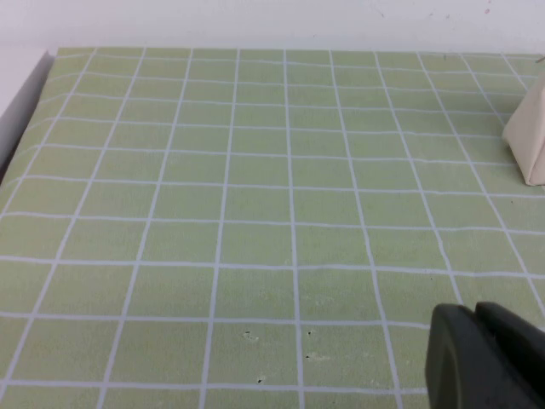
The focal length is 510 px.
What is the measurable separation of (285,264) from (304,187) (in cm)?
8.8

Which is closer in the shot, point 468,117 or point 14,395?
point 14,395

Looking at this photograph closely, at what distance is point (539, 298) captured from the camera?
333 mm

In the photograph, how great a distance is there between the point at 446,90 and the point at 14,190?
427 millimetres

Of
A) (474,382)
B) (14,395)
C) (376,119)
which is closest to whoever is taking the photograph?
(474,382)

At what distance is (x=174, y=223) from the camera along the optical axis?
37.4 centimetres

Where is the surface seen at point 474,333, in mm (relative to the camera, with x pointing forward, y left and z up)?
(95, -38, -22)

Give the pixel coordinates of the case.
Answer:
[530,137]

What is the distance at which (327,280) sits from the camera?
337 millimetres

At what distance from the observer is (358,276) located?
341mm

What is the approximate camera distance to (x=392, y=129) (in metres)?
0.486

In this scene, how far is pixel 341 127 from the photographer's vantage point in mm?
485

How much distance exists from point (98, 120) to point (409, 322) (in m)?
0.329

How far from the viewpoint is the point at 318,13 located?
628 millimetres

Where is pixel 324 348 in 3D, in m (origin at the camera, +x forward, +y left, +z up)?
(0.297, -0.032, -0.079)

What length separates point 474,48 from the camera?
2.178 ft

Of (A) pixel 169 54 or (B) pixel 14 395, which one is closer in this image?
(B) pixel 14 395

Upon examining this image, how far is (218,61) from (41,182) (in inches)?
10.28
